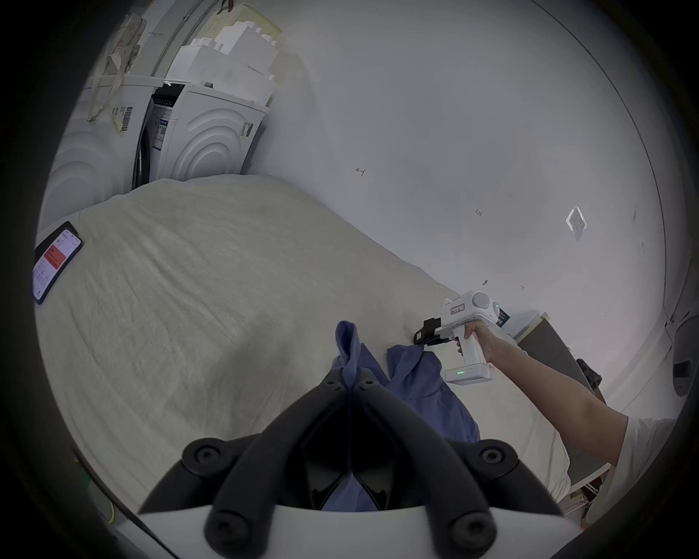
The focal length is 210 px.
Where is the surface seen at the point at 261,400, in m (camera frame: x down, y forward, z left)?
(0.163, 0.231, 0.120)

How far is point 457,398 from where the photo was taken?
1.359 ft

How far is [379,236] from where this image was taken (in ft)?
3.612

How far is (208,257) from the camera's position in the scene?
350mm

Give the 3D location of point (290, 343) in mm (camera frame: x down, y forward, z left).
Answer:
(106, 329, 101)

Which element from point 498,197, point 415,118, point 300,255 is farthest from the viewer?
point 498,197

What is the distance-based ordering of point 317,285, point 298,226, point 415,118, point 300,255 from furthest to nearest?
point 415,118
point 298,226
point 300,255
point 317,285

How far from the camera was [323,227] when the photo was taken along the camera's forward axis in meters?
0.781

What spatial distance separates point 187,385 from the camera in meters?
0.184

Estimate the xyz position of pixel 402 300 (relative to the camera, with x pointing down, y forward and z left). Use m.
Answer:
(0.067, 0.675, -0.174)

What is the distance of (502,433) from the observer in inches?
15.59

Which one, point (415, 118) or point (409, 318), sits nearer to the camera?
point (409, 318)

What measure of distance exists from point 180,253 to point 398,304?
0.594 metres

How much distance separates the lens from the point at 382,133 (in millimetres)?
854

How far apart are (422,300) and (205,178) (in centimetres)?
92.7

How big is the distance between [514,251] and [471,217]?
367 millimetres

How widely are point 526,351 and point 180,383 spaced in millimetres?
1671

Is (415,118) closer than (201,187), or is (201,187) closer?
(201,187)

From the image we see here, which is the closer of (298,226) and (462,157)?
(298,226)

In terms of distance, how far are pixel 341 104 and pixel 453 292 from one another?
4.025 ft

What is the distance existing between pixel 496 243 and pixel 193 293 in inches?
52.23

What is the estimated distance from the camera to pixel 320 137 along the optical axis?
2.991 feet

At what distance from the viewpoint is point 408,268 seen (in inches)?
38.69
